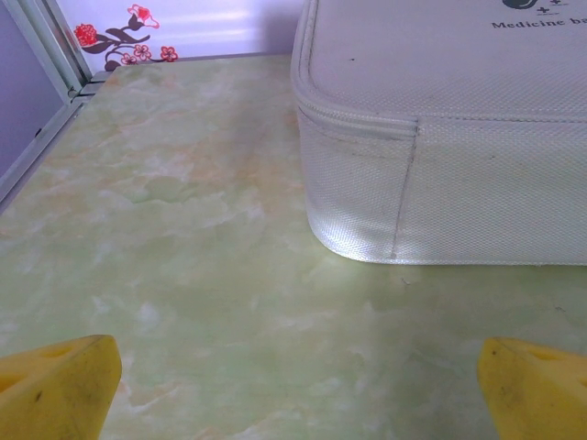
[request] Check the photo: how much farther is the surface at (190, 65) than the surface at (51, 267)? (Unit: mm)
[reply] 176 mm
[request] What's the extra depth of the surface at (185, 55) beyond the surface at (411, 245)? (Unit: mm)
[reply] 235 mm
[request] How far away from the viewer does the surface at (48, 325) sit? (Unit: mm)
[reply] 191 mm
